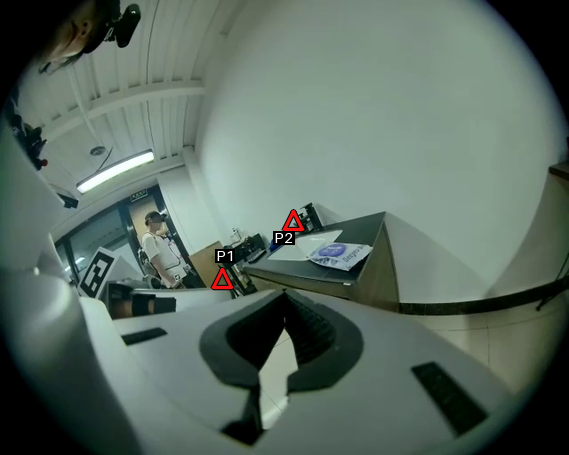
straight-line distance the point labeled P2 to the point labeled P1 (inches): 78.9
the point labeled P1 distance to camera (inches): 88.9
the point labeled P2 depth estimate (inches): 40.9
